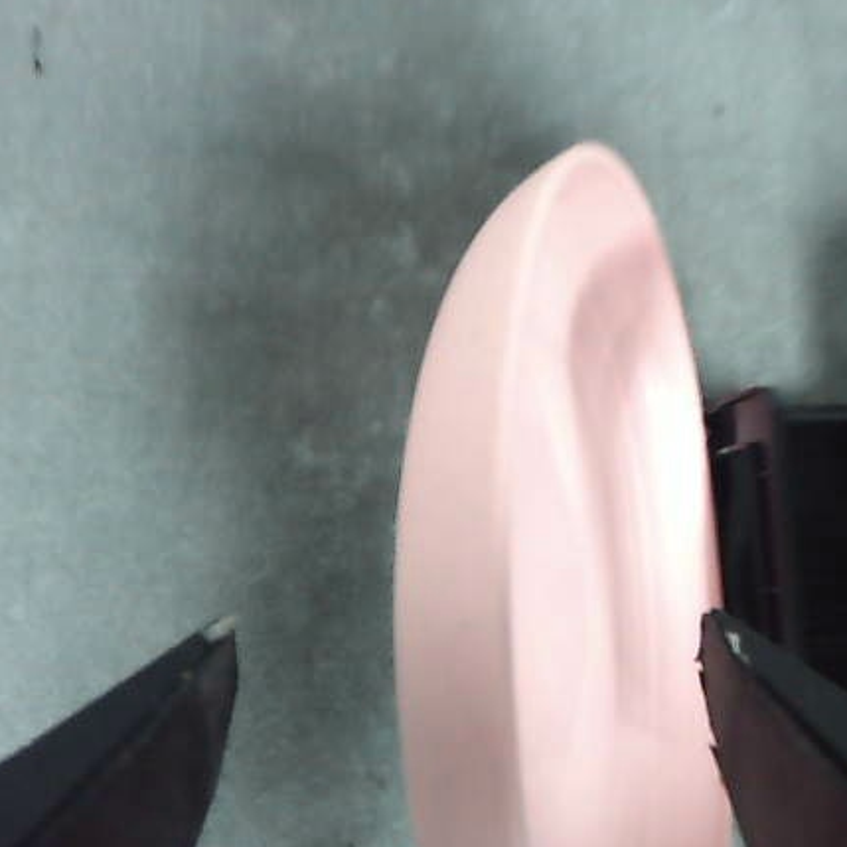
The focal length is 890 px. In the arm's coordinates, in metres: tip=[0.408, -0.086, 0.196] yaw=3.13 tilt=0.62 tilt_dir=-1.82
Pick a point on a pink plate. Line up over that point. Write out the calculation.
Pink plate: pixel (559, 569)
Where the gripper would land: (460, 643)
Offset right in the picture ≈ 0.042 m
Offset up in the picture ≈ 0.019 m
Picture right, in the arm's axes = (cos(yaw), sin(yaw)) = (cos(3.13), sin(3.13)) = (-1.000, 0.012)
Picture up, in the arm's axes = (-sin(yaw), cos(yaw)) = (-0.012, -1.000)
Move = offset right × picture right + offset up × picture up = 0.042 × (-1.000, 0.012) + 0.019 × (-0.012, -1.000) = (-0.042, -0.018) m
Goal = tip + move = (0.408, -0.086) + (-0.042, -0.018) = (0.366, -0.104) m
Distance to move = √((-0.042)² + (-0.018)²) = 0.046 m
Lined up already (within 0.02 m)? 0.046 ≥ 0.02, so no
